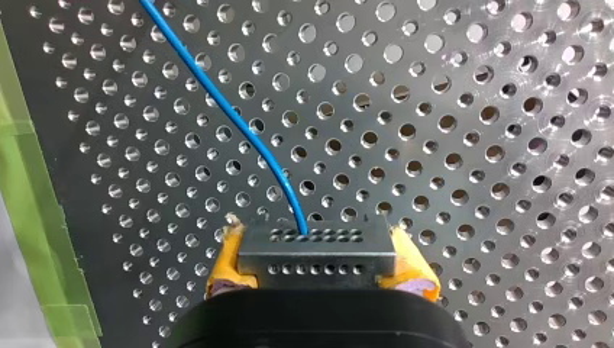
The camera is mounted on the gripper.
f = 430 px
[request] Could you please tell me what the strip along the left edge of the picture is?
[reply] It looks like green tape.
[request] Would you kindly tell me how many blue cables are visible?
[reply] There is one blue cable.
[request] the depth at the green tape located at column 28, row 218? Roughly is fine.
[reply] Roughly 11 inches.
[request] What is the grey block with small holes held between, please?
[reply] Yellow-orange gripper fingers
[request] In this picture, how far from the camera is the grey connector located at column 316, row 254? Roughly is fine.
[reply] Approximately 5 inches.
